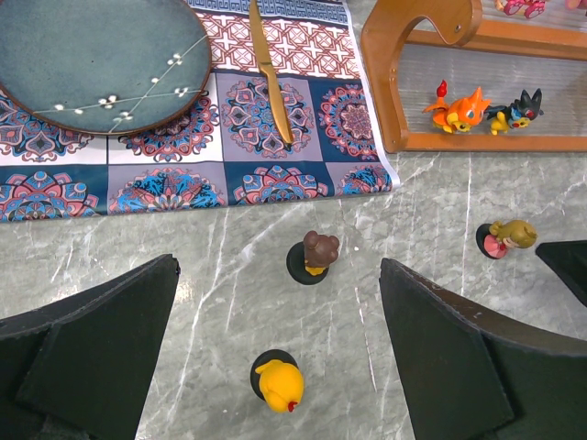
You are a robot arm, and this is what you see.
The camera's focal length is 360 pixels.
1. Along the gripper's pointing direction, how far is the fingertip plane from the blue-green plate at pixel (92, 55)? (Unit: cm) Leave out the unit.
29.4
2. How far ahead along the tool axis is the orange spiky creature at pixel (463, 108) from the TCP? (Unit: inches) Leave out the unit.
10.9
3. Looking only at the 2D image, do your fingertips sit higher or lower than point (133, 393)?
higher
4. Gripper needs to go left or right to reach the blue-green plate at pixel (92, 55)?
left
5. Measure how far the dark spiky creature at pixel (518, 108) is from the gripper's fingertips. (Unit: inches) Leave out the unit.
17.0
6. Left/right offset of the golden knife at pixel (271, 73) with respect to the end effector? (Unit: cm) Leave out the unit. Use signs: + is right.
-2.5
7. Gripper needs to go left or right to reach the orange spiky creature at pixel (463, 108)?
right
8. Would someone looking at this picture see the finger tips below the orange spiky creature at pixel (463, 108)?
yes
